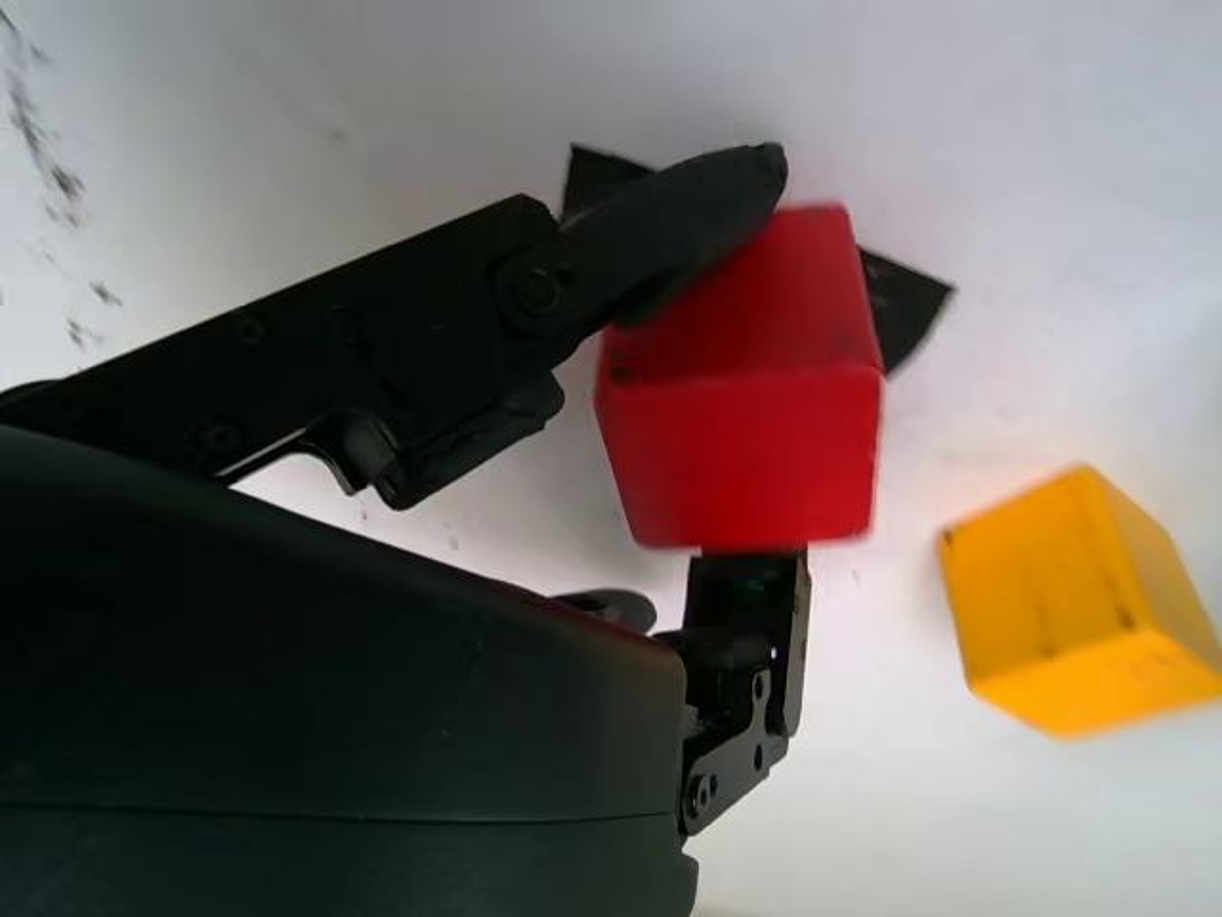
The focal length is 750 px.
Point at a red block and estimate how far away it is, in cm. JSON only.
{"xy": [743, 405], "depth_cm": 11.7}
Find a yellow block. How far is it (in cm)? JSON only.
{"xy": [1079, 602], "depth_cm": 17.7}
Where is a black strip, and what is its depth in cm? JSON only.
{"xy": [898, 287], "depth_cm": 16.0}
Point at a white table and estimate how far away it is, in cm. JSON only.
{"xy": [1070, 155], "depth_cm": 13.6}
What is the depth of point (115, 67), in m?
0.137
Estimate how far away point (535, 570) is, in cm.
25.5
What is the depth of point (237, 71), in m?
0.135
